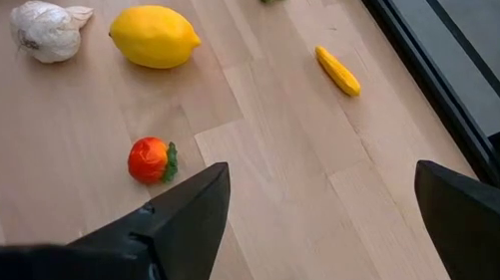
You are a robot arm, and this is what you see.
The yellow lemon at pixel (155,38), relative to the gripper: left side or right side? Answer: left
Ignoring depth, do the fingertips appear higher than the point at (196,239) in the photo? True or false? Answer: true
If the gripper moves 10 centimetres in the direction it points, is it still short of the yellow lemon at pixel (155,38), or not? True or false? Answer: true
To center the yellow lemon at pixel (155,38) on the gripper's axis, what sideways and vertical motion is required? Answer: left by 11.8 centimetres; up by 2.9 centimetres
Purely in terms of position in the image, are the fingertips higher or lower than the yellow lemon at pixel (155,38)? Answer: lower
